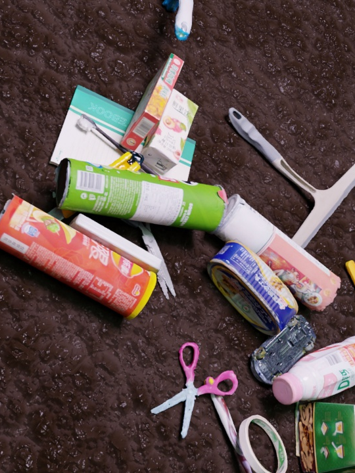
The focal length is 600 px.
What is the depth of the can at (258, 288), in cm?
88.6
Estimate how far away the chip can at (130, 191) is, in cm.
82.4
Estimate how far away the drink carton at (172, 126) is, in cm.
92.0
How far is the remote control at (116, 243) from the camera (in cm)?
81.7
